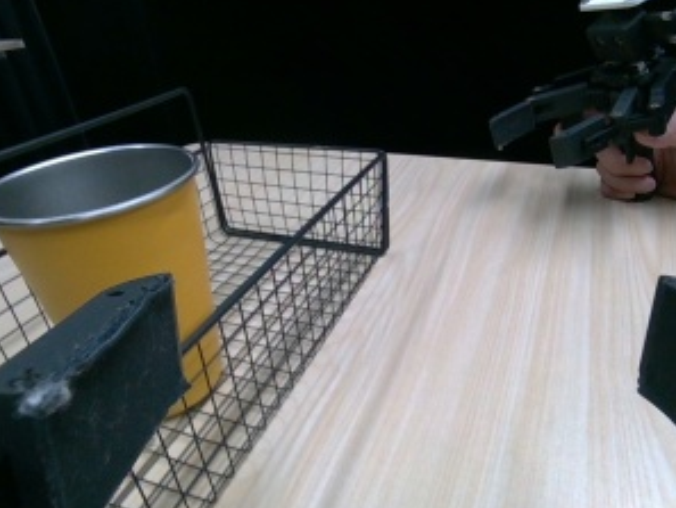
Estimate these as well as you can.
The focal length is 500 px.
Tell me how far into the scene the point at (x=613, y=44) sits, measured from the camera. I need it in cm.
35.3 centimetres
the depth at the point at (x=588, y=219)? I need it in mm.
387 millimetres
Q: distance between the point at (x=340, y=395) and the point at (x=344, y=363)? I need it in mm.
23 millimetres
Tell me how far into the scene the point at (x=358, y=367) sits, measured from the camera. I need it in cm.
26.4 centimetres
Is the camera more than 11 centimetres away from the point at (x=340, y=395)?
yes
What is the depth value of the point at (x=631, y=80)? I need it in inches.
13.6 inches
